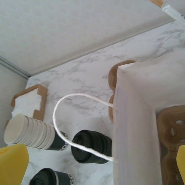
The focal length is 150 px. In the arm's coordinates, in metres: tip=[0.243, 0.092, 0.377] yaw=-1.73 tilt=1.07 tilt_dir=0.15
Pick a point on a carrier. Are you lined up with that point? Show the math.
Carrier: pixel (182, 131)
Where the gripper would land, going straight down: (175, 178)
Gap right in the image ≈ 0.039 m
Gap up in the image ≈ 0.106 m
Image right, in the arm's axes = (cos(yaw), sin(yaw)) = (cos(-1.73), sin(-1.73)) = (-0.159, -0.987)
Image up, in the arm's axes = (-sin(yaw), cos(yaw)) = (0.987, -0.159)
Move = gap right × image right + gap up × image up = 0.039 × (-0.159, -0.987) + 0.106 × (0.987, -0.159) = (0.098, -0.055) m
New position = tip + move = (0.243, 0.092) + (0.098, -0.055) = (0.341, 0.037) m
Distance to move = √(0.098² + (-0.055)²) = 0.112 m
Lined up (within 0.02 m)? 0.112 ≥ 0.02, so no
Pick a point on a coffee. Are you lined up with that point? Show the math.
Coffee: pixel (51, 178)
Where the gripper would land, going straight down: (175, 178)
Gap right in the image ≈ -0.302 m
Gap up in the image ≈ -0.001 m
Image right, in the arm's axes = (cos(yaw), sin(yaw)) = (cos(-1.73), sin(-1.73)) = (-0.159, -0.987)
Image up, in the arm's axes = (-sin(yaw), cos(yaw)) = (0.987, -0.159)
Move = gap right × image right + gap up × image up = -0.302 × (-0.159, -0.987) + (-0.001) × (0.987, -0.159) = (0.047, 0.298) m
New position = tip + move = (0.243, 0.092) + (0.047, 0.298) = (0.290, 0.390) m
Distance to move = √(0.047² + 0.298²) = 0.302 m
Lined up (within 0.02 m)? 0.302 ≥ 0.02, so no
